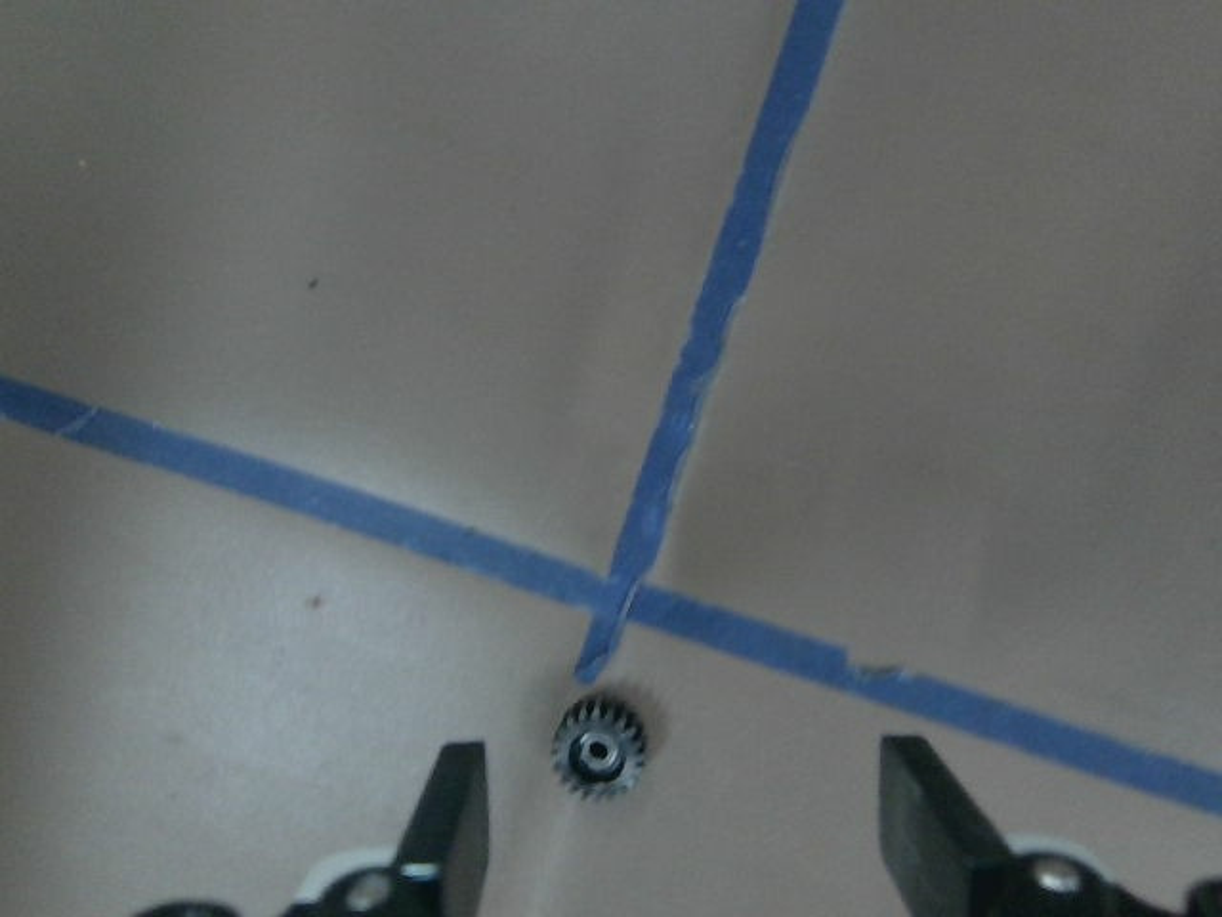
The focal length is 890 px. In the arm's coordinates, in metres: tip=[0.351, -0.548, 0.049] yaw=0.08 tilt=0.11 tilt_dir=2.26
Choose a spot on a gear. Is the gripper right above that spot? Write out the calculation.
Gear: pixel (600, 734)
Going straight down, the gripper lands at: (679, 692)
Offset right in the picture ~ -0.020 m
Offset up in the picture ~ -0.010 m
Picture right, in the arm's axes = (cos(yaw), sin(yaw)) = (cos(0.08), sin(0.08)) = (0.997, 0.080)
Picture up, in the arm's axes = (-sin(yaw), cos(yaw)) = (-0.080, 0.997)
Move = offset right * picture right + offset up * picture up = -0.020 * (0.997, 0.080) + (-0.010) * (-0.080, 0.997) = (-0.019, -0.012) m
Goal = tip + move = (0.351, -0.548) + (-0.019, -0.012) = (0.332, -0.560) m
Distance to move = sqrt((-0.019)**2 + (-0.012)**2) = 0.022 m
Lined up (within 0.02 m)? 0.022 >= 0.02, so no
